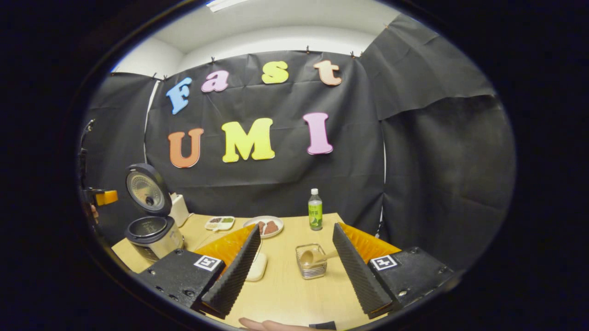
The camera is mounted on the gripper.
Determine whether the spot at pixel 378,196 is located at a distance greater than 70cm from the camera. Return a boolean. true
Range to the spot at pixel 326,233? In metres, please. I'd say 0.590m.
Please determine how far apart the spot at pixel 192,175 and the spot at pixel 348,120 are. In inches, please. Approximately 46.2in.
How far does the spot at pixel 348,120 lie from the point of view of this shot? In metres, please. The spot at pixel 348,120 sits about 0.932m away.
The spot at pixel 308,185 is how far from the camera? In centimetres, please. Around 96.8cm.
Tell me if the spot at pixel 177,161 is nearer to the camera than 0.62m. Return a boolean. false
